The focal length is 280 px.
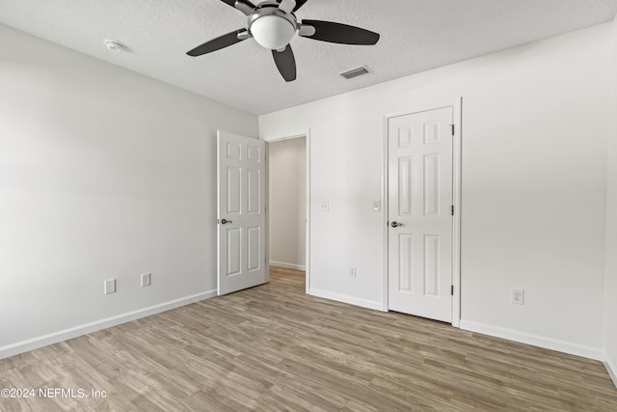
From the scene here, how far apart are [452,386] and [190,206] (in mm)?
3092

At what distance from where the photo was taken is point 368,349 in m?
2.31

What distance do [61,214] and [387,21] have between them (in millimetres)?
3107

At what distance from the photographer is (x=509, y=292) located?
2.47 m

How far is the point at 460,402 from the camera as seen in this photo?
1682 millimetres

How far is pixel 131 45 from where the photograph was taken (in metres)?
2.44

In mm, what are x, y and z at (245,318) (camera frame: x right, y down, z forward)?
(-653, 1167, 2928)

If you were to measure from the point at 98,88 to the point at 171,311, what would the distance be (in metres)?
2.39

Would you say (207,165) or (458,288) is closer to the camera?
(458,288)

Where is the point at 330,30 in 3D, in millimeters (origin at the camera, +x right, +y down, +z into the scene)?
(132, -1067, 1720)

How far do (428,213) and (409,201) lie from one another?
0.78 feet

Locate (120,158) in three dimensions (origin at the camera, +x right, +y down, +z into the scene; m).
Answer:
(-1.88, -0.47, 2.83)

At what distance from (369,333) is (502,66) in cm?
267

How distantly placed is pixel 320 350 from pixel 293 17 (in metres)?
2.36

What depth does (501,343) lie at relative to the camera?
2.41m

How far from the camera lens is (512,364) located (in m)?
2.09

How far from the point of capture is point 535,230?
237cm

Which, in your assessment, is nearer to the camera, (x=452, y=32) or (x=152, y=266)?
(x=452, y=32)

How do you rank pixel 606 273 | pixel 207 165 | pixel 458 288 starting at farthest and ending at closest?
pixel 207 165
pixel 458 288
pixel 606 273

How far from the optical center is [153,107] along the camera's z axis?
122 inches

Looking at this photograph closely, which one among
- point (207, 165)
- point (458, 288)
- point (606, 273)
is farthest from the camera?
point (207, 165)

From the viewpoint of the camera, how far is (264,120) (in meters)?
4.26

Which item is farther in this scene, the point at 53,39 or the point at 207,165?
the point at 207,165
